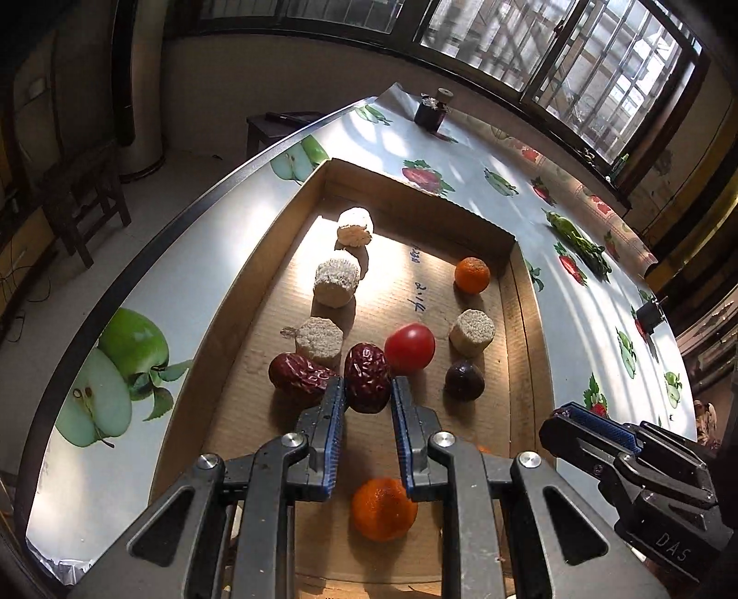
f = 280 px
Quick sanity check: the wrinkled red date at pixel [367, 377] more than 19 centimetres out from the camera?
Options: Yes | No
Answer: No
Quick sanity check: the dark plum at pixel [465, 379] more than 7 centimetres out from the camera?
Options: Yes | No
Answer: Yes
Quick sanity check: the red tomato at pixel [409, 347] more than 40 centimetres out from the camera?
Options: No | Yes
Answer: No
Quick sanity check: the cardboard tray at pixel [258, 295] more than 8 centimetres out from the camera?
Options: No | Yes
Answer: Yes
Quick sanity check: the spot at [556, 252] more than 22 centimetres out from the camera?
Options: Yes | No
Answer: Yes
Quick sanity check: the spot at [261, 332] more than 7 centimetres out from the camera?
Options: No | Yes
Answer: Yes
